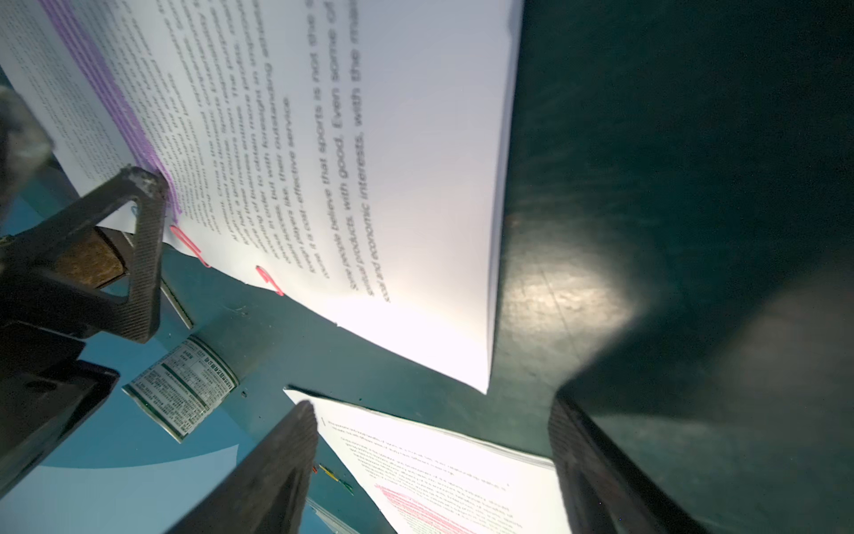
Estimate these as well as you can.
Prompt: What's the left/right, up/down, in/out move that gets the jaws onto the red paperclip located at (x=265, y=275)? Answer in a sentence.
Response: Move 7.9 centimeters to the left, 1.3 centimeters up and 6.0 centimeters forward.

